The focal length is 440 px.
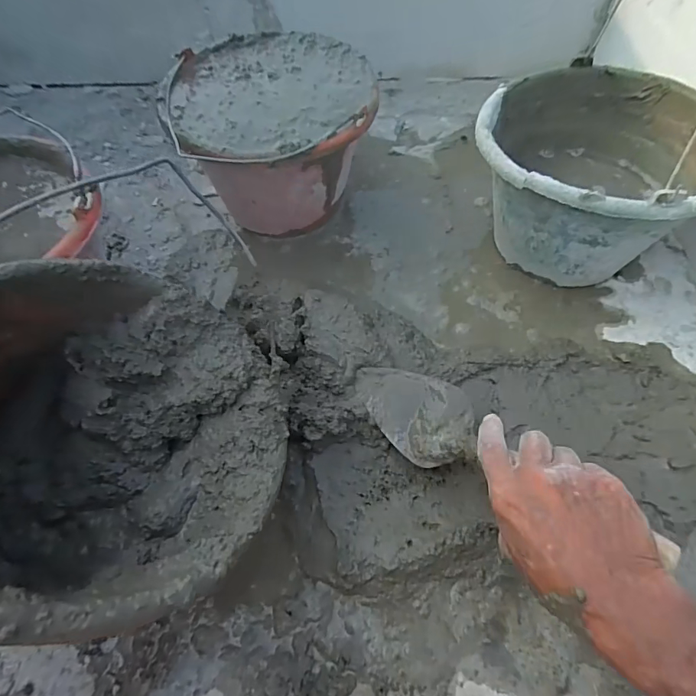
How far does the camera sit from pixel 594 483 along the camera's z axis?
0.275 m

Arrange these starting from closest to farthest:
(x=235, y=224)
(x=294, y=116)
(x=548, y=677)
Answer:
1. (x=548, y=677)
2. (x=294, y=116)
3. (x=235, y=224)

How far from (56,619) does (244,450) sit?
0.148 m

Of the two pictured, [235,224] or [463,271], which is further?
[235,224]

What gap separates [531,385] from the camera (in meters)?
0.457

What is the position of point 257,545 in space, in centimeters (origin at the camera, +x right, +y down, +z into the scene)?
(-8.1, 17.7, 39.5)

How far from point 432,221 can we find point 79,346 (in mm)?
452

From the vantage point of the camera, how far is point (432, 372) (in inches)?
17.88

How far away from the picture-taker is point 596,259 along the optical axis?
18.99 inches

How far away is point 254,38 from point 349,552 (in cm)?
61.4

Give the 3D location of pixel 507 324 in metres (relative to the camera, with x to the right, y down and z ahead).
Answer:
(0.182, -0.027, 0.504)

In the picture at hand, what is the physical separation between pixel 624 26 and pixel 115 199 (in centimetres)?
82.1

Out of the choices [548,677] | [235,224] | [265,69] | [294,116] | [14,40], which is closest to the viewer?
[548,677]

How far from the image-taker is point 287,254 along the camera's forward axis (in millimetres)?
578

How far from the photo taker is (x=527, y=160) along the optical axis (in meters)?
0.580

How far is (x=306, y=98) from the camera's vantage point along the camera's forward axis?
0.501 metres

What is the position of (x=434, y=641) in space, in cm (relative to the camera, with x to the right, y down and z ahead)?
(6.8, 23.1, 34.7)

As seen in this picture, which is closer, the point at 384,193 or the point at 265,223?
the point at 265,223

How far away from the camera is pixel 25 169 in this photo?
0.456 metres

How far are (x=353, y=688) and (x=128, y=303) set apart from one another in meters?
0.346

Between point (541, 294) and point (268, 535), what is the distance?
0.405 m

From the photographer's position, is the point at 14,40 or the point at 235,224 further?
the point at 14,40

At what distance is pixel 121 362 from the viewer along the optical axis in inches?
13.54
